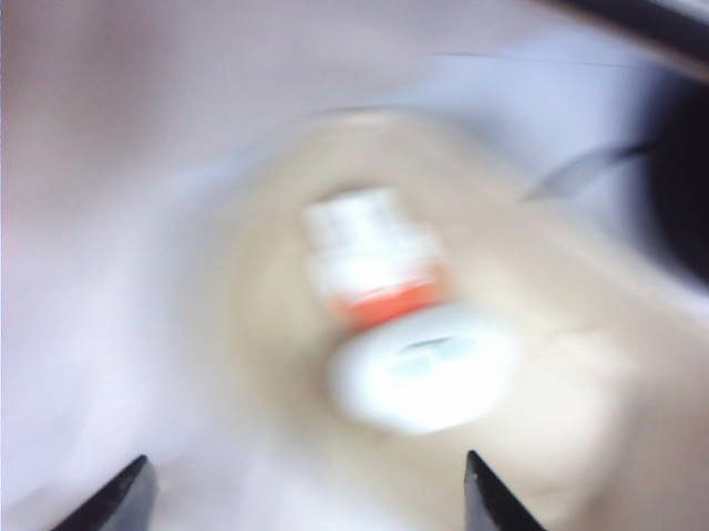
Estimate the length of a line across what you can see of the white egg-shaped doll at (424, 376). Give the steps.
Actual span ≈ 4.2 cm
Edges: (404, 316), (442, 430)
Apparent span = √((442 − 404)² + (430 − 316)²) = 120 px
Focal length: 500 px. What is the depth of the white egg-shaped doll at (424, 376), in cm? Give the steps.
Depth = focal length × actual span ÷ apparent span = 500 × 4.2 ÷ 120 = 17.5 cm
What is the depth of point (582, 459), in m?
0.205
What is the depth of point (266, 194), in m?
0.205
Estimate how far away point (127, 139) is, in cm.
20.3
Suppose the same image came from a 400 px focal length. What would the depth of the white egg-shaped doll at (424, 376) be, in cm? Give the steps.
Depth = focal length × actual span ÷ apparent span = 400 × 4.2 ÷ 120 = 14.0 cm
